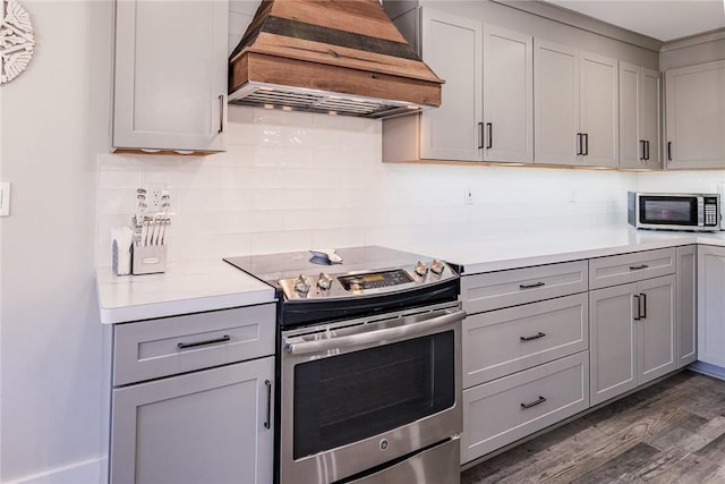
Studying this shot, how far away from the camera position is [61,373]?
6.05ft

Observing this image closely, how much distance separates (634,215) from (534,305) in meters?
1.87

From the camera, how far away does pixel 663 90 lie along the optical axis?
3.48 metres

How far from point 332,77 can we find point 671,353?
2713 mm

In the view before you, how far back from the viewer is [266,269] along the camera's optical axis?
1.83 meters

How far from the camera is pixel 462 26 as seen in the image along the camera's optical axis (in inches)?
94.2

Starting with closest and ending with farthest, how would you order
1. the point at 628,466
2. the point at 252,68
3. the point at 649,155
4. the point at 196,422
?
the point at 196,422, the point at 252,68, the point at 628,466, the point at 649,155

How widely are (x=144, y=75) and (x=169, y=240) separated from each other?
695 mm

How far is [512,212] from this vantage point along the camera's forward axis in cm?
308

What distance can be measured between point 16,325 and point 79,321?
204 mm

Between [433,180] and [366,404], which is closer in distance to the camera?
[366,404]

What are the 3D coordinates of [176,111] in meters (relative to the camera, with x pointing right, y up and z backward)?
(-0.68, 0.48, -1.71)

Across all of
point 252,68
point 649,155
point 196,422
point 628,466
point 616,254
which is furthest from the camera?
point 649,155

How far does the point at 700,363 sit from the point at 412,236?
7.45 feet

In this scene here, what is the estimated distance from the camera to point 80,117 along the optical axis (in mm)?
1839

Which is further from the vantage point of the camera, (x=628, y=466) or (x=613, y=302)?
(x=613, y=302)

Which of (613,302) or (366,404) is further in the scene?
(613,302)

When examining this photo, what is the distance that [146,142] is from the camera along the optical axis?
1680 millimetres

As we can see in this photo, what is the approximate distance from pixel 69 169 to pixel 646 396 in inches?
130

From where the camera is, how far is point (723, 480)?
204 centimetres

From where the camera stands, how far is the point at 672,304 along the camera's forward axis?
9.68 feet

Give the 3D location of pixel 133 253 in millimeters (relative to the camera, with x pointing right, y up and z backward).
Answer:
(-846, -42, -1727)

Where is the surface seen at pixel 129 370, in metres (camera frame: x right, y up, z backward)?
(-0.66, -0.36, -1.32)
